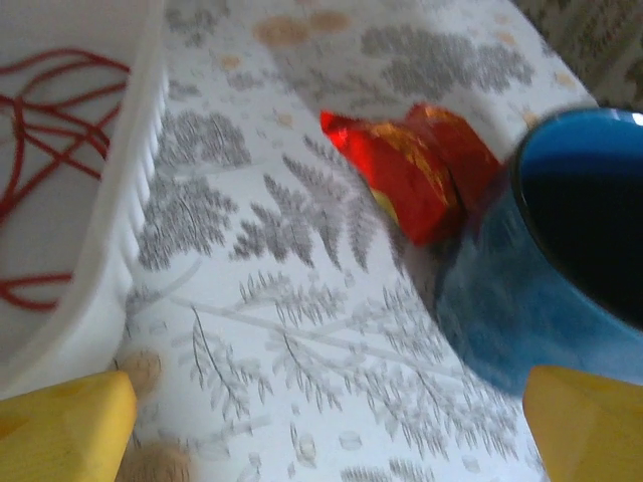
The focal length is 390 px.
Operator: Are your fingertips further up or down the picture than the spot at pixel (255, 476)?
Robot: up
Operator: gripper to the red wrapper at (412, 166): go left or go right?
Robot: right
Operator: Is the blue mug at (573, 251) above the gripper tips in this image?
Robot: yes
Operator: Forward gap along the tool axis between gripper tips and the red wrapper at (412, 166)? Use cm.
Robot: roughly 12 centimetres
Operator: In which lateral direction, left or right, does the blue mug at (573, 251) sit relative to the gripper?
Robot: right
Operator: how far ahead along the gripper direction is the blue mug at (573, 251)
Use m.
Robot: roughly 0.09 metres
